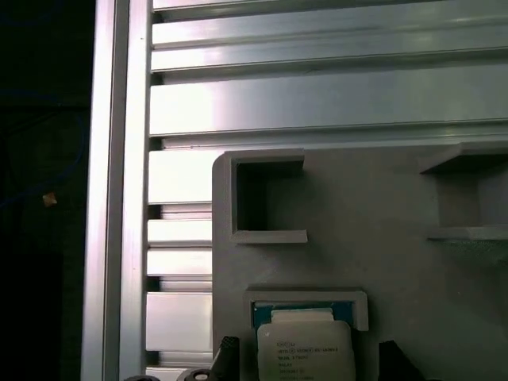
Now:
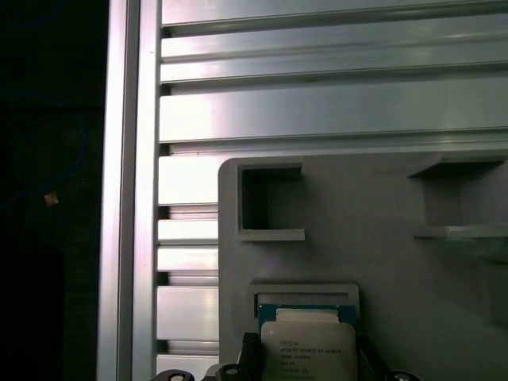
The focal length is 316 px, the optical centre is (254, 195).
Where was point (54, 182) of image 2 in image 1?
[52, 182]
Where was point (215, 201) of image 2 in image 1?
[209, 199]
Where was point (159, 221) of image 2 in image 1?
[149, 222]
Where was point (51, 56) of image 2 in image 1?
[50, 55]
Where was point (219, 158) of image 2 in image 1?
[214, 152]
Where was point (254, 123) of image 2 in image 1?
[252, 114]
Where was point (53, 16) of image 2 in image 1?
[52, 14]
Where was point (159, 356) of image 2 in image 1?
[147, 369]
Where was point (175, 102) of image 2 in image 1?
[167, 92]
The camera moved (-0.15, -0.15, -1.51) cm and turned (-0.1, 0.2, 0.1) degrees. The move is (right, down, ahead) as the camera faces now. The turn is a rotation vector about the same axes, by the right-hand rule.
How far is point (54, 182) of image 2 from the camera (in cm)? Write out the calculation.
In image 1: (52, 182)
Lens distortion: small
Without the rotation = (52, 182) rotated by (0.1, -0.2, -0.1) degrees = (50, 182)
Parallax in x = 50 − 54 = -4 px, too small to triangulate
Depth by eye ≈ 112.5 cm
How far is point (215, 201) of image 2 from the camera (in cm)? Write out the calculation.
In image 1: (209, 199)
Lens distortion: small
Without the rotation = (209, 199) rotated by (0.1, -0.2, -0.1) degrees = (208, 199)
Parallax in x = 208 − 215 = -7 px, too small to triangulate
Depth by eye ≈ 18.6 cm
